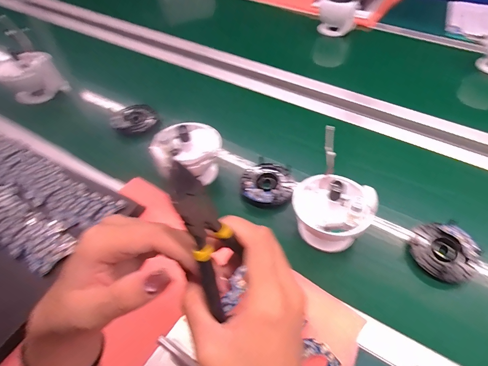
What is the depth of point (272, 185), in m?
0.564
